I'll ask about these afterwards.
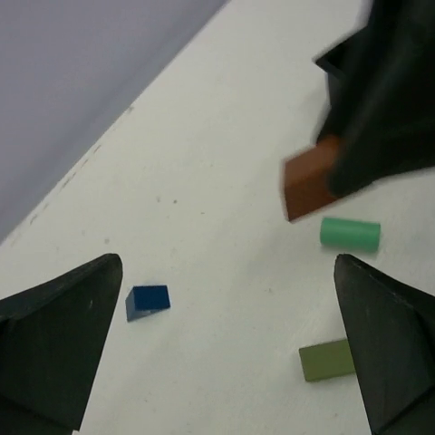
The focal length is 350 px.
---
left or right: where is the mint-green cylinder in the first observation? right
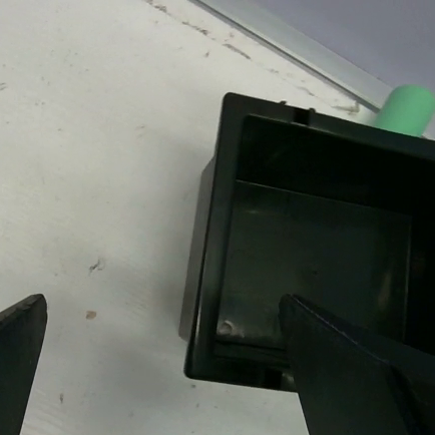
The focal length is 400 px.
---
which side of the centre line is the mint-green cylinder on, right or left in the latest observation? right
